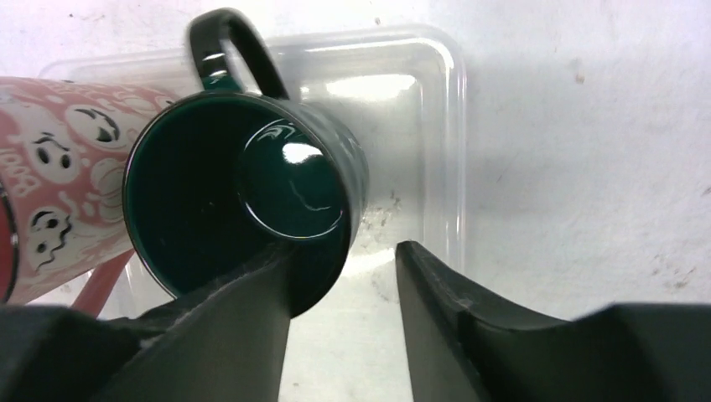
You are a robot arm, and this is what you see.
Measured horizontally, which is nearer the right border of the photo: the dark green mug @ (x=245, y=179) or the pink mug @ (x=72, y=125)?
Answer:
The dark green mug
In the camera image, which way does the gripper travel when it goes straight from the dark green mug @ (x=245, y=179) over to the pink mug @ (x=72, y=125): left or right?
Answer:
Left
